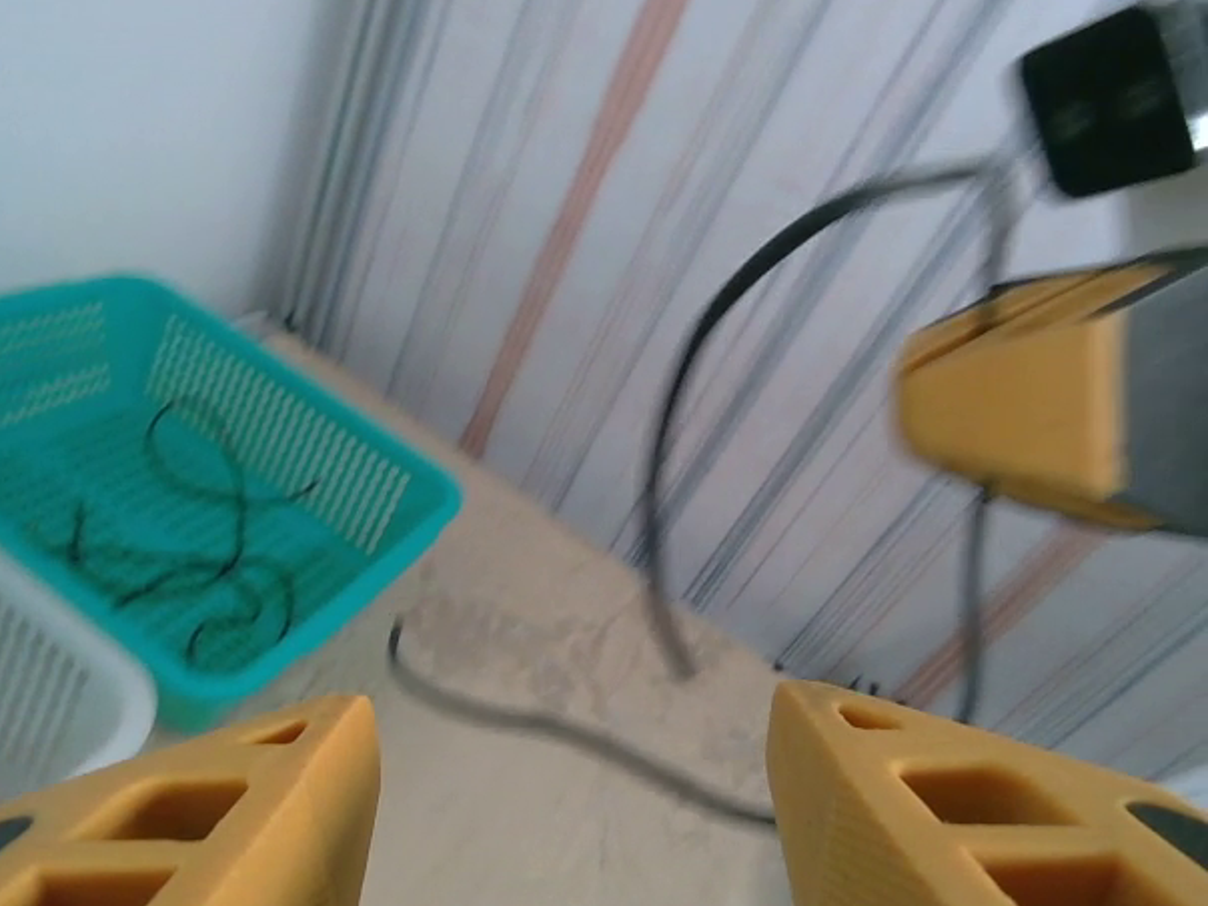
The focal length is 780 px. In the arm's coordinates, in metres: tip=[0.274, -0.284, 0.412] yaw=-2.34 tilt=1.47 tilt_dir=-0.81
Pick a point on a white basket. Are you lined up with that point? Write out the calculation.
White basket: at (43, 698)
Going straight down, the gripper lands: below the picture
Error right in the picture: about -0.154 m
Error up in the picture: about 0.199 m
Picture right, in the arm's axes = (cos(yaw), sin(yaw)) = (cos(-2.34), sin(-2.34)) = (-0.696, -0.718)
Picture up, in the arm's axes = (-sin(yaw), cos(yaw)) = (0.718, -0.696)
Move = error right * picture right + error up * picture up = -0.154 * (-0.696, -0.718) + 0.199 * (0.718, -0.696) = (0.250, -0.028) m
Goal = tip + move = (0.274, -0.284) + (0.250, -0.028) = (0.524, -0.312) m
Distance to move = sqrt(0.250^2 + (-0.028)^2) = 0.252 m
Lined up (within 0.02 m)? 0.252 >= 0.02, so no
